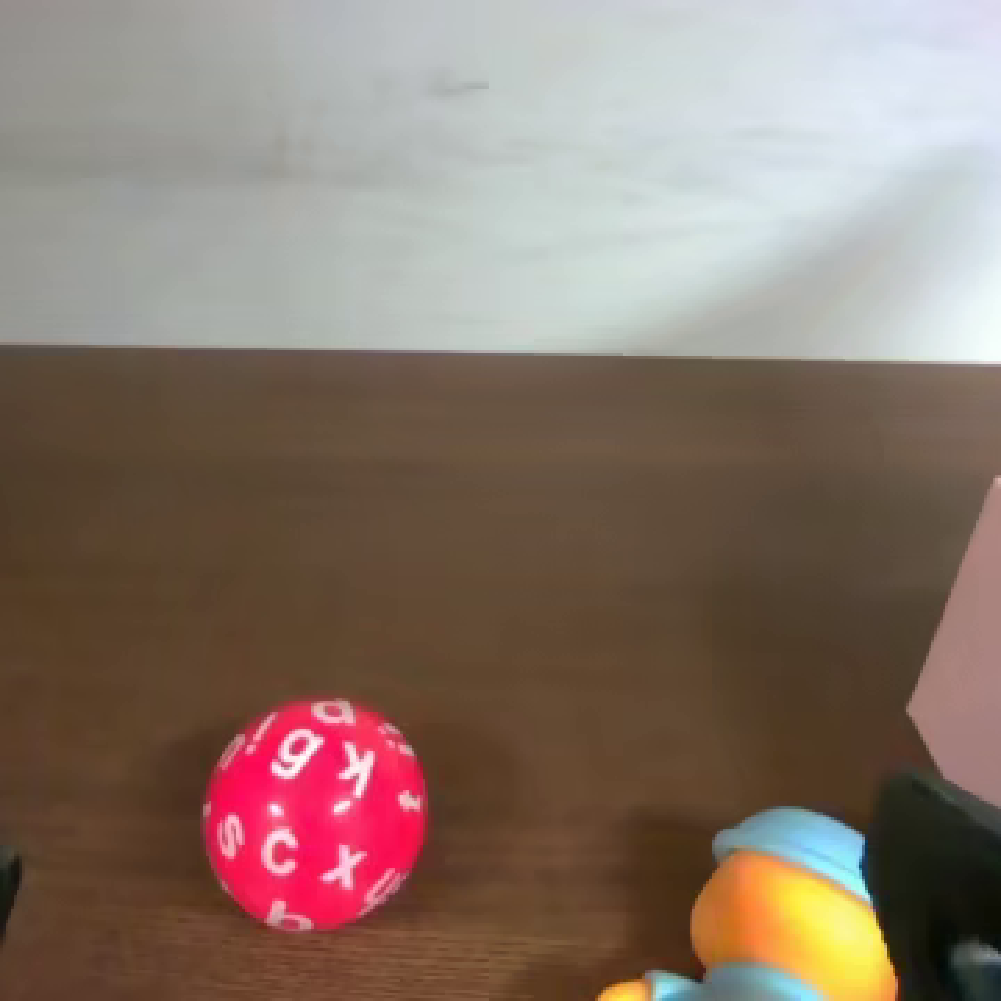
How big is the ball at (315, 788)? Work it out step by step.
Actual span ~ 5.8 cm
Endpoints: (315, 702), (315, 930)
Apparent span = 930 - 702 = 228 px
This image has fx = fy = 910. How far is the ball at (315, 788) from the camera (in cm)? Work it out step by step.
Distance = focal length * actual span / apparent span = 910 * 5.8 / 228 = 23.1 cm
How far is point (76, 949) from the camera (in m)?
0.256
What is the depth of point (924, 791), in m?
0.085
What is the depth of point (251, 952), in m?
0.255
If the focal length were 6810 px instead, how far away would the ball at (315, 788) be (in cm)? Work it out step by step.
Distance = focal length * actual span / apparent span = 6810 * 5.8 / 228 = 173.2 cm
